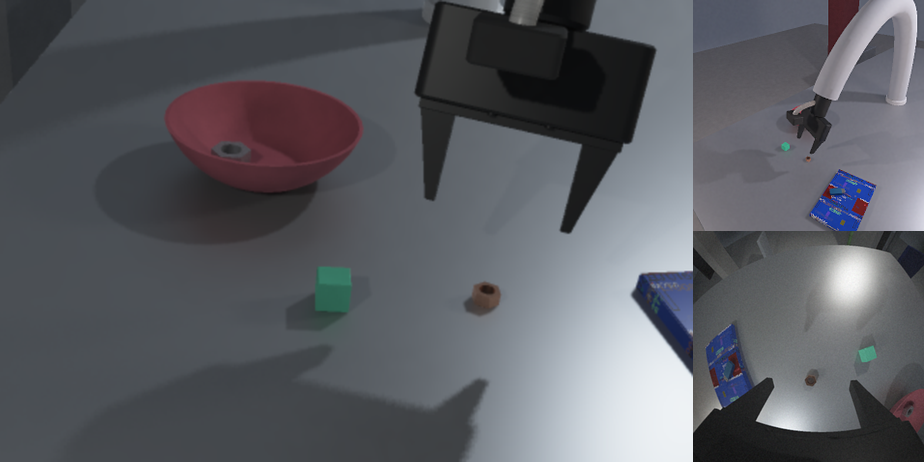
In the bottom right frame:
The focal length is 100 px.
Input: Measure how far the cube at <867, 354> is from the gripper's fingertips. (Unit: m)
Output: ~0.100 meters
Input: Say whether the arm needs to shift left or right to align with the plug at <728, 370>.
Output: left
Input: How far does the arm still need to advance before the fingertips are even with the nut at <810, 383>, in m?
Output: ~0.052 meters
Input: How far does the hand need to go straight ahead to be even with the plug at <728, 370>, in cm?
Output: ~3.5 centimeters
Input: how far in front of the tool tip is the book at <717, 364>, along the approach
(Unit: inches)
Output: ~1.7 inches
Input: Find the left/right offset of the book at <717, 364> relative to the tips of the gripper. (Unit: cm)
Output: 21.3 centimeters to the left
